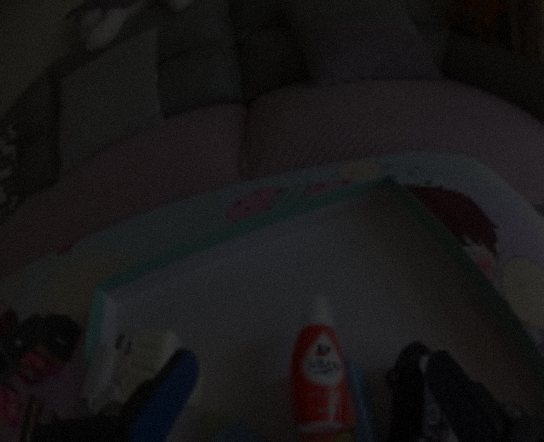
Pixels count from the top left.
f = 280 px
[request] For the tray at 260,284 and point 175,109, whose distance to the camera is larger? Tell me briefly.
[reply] Probably point 175,109.
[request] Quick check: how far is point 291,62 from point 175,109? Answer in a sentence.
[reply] They're about 37.7 cm apart.
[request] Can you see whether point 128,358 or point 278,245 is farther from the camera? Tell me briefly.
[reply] Looks like point 278,245.
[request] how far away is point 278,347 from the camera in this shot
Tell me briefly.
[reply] Maybe 16.6 cm.
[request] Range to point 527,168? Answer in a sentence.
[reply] It's 36.0 cm away.
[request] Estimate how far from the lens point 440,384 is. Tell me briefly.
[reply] Roughly 7.4 cm from the viewpoint.
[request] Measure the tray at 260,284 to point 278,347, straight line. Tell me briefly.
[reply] About 5.5 cm.
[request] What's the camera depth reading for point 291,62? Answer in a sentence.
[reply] I'd estimate 73.9 cm.
